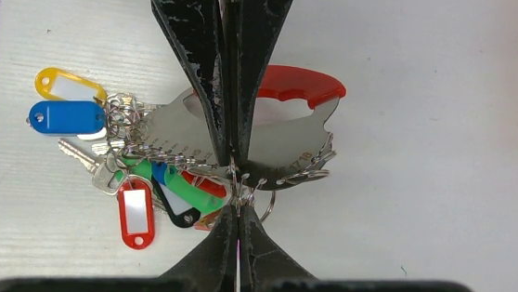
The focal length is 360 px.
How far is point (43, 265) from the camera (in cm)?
24.3
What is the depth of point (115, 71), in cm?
25.2
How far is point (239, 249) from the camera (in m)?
0.100
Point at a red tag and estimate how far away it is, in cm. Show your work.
Pixel: (135, 203)
Endpoints: (132, 178), (139, 249)
Span in pixels = √((139 − 132)² + (249 − 178)²) = 71 px
True span ≈ 4.9 cm
Distance from the camera = focal length × true span / span in pixels = 360 × 4.9 / 71 = 24.8 cm
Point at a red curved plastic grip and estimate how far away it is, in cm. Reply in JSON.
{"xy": [284, 82], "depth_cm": 19.5}
